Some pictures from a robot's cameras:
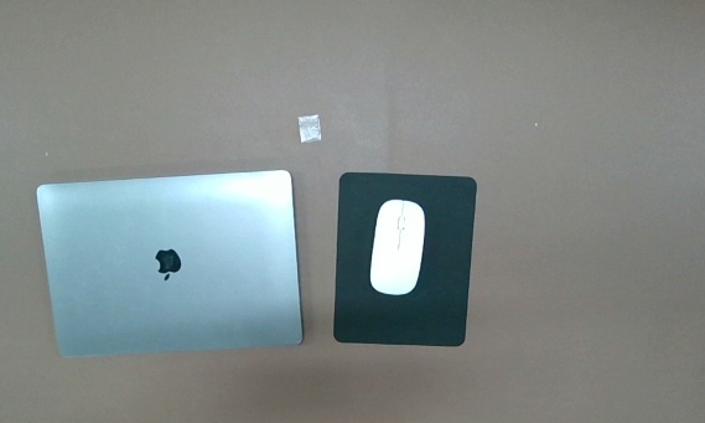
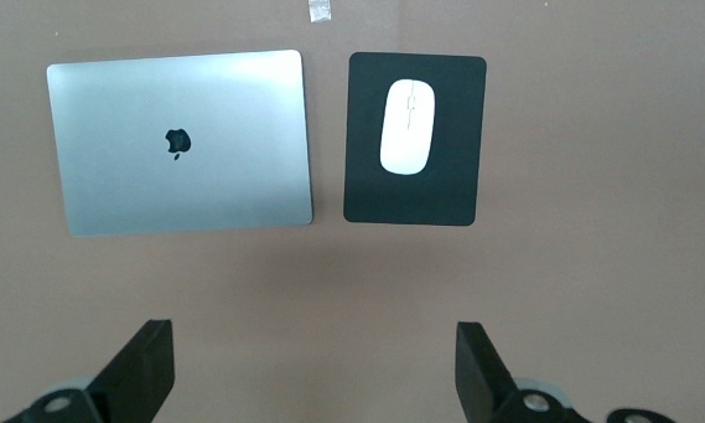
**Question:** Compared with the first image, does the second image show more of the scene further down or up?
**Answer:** Down.

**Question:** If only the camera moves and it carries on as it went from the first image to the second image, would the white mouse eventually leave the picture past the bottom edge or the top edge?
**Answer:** The top edge.

